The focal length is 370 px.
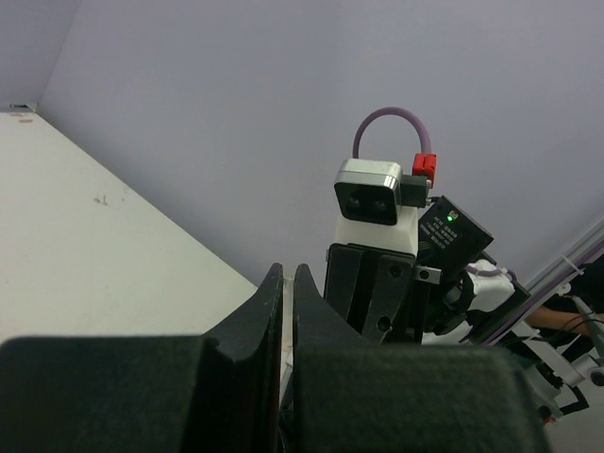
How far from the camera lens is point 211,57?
0.700 m

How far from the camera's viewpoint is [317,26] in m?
0.650

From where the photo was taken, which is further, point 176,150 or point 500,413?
point 176,150

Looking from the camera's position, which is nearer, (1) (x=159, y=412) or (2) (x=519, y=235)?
(1) (x=159, y=412)

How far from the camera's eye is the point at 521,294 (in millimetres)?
523

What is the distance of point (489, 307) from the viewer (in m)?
0.514

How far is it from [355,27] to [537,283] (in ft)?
1.895

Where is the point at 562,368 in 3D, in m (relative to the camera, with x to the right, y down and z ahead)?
(0.494, 0.271, 0.707)

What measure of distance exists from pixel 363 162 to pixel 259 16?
559 mm

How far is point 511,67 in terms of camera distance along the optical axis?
608mm

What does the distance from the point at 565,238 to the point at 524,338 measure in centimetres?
21.3

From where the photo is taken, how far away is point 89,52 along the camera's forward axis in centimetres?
74.0

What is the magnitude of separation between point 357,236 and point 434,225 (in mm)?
81

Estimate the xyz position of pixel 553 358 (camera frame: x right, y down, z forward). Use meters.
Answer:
(0.481, 0.252, 0.711)

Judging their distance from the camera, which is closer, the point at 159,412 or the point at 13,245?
the point at 159,412

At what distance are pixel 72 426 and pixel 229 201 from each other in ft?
2.500

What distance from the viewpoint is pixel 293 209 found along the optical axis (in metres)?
0.757

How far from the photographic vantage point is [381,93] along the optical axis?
66.2 cm

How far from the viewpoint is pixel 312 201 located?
29.33 inches

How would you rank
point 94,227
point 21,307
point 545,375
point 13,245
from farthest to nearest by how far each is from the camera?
point 545,375
point 94,227
point 13,245
point 21,307

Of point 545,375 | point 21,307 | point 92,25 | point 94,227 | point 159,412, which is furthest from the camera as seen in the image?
point 545,375

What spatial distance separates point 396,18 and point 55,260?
654 mm

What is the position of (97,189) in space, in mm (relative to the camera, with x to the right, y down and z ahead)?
(-393, -75, 682)
